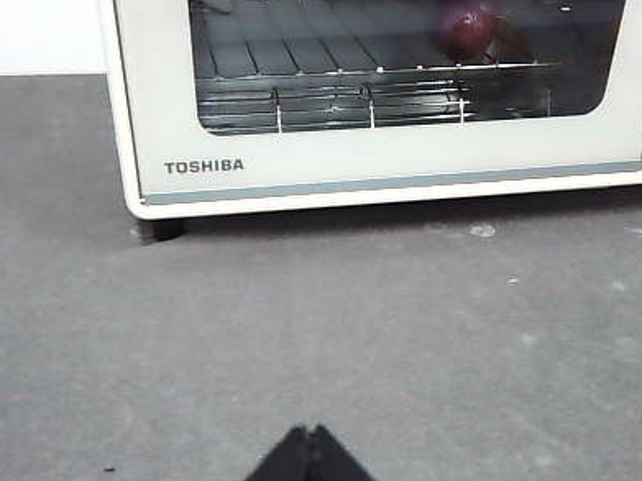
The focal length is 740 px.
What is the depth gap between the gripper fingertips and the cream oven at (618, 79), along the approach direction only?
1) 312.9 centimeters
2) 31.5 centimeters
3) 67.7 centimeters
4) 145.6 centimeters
2)

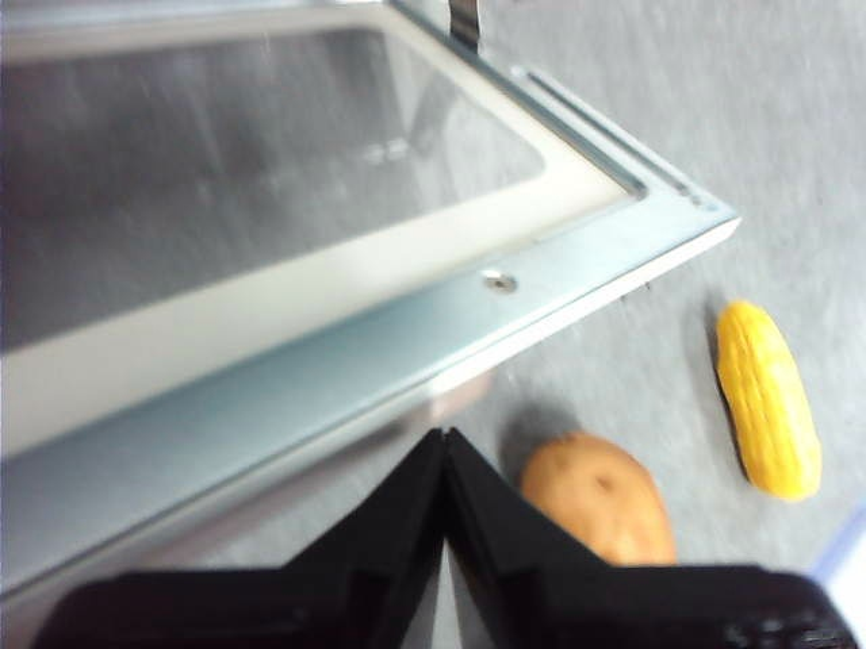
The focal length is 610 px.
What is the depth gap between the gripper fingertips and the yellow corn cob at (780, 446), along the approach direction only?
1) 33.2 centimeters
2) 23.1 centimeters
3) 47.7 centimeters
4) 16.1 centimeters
2)

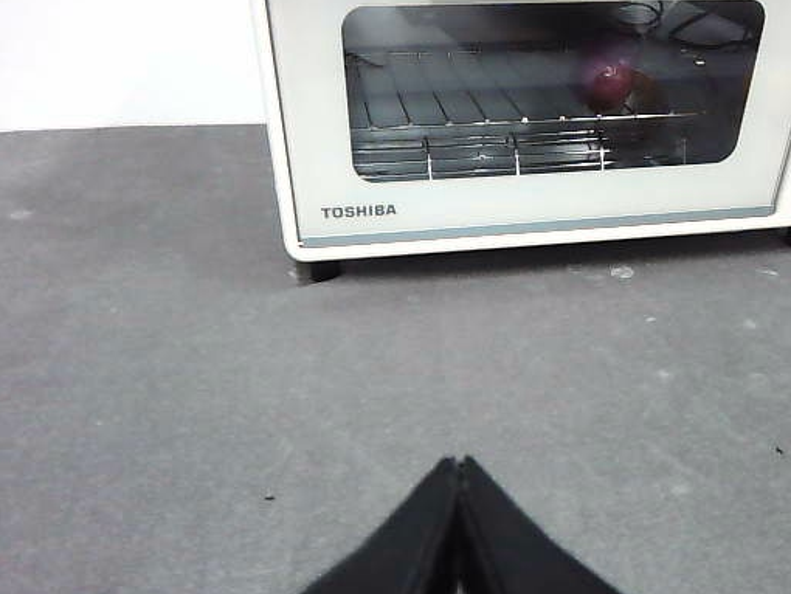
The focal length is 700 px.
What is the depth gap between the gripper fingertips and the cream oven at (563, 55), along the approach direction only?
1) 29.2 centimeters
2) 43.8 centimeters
1)

